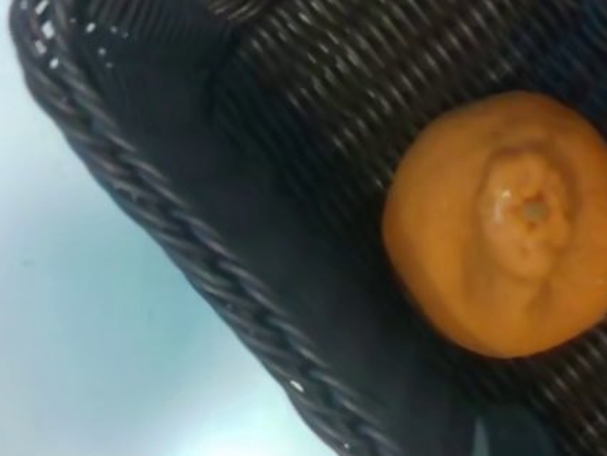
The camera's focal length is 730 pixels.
point x=305, y=448/the orange at x=511, y=220 closer to camera: the orange at x=511, y=220
basket pixel: x=160, y=212
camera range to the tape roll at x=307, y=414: tape roll not found
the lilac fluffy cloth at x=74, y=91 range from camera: not found
